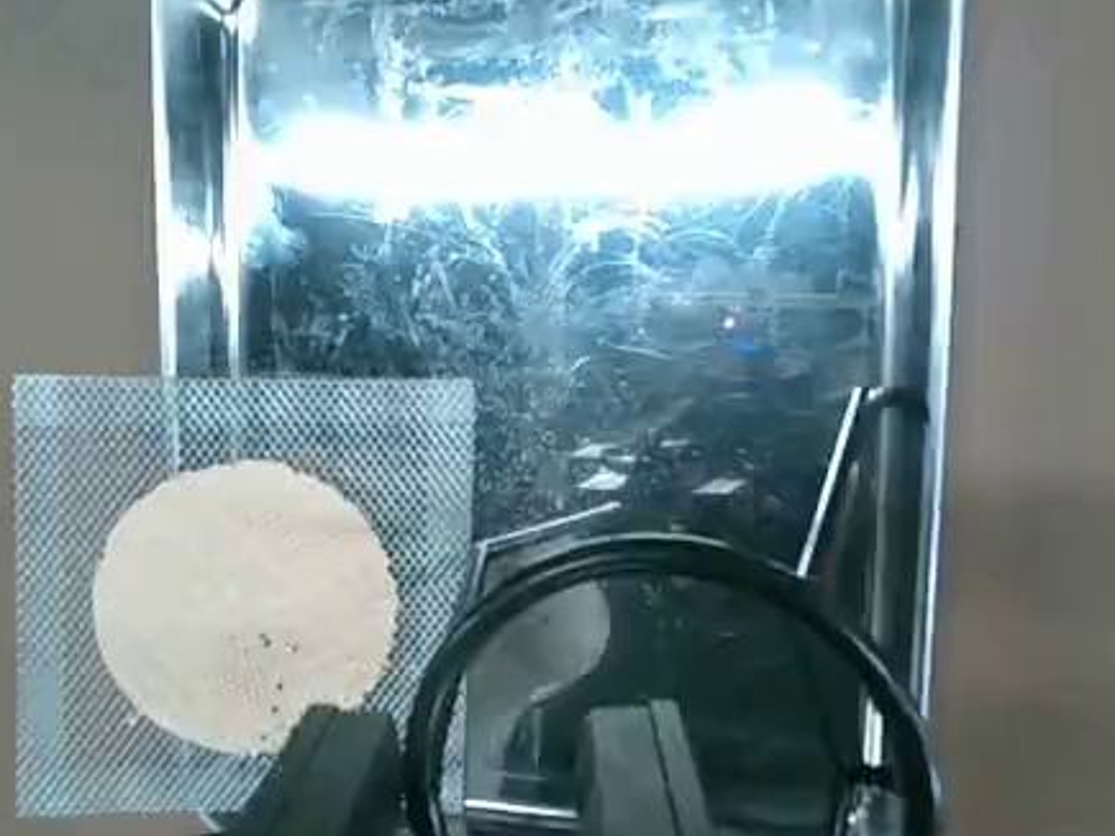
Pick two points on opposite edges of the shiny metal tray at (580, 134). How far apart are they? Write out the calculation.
Physical size ≈ 20.4 cm
Opposite edges: (158, 242), (952, 271)
Size in the image = sqrt((952 - 158)^2 + (271 - 242)^2) = 795 px
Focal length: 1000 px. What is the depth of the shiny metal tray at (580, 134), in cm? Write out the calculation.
Distance = focal length * physical size / size in the image = 1000 * 20.4 / 795 = 25.7 cm
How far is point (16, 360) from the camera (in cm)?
30.6
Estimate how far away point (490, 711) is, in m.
0.285
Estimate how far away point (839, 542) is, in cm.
25.9
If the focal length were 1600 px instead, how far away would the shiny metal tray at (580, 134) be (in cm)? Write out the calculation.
Distance = focal length * physical size / size in the image = 1600 * 20.4 / 795 = 41.1 cm
